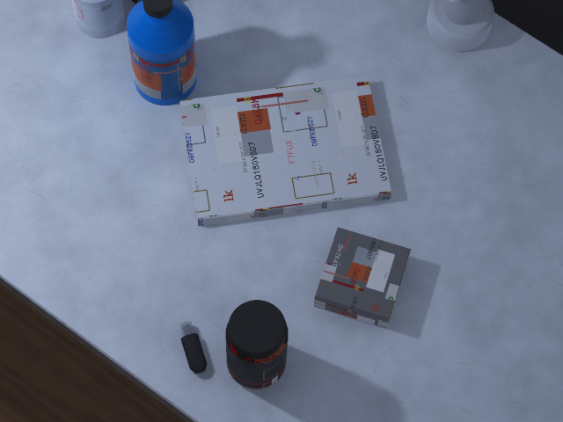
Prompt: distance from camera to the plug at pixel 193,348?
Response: 1.53 metres

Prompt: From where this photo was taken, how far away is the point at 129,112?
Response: 1.65 metres

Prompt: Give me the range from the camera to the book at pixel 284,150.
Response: 1.62 metres

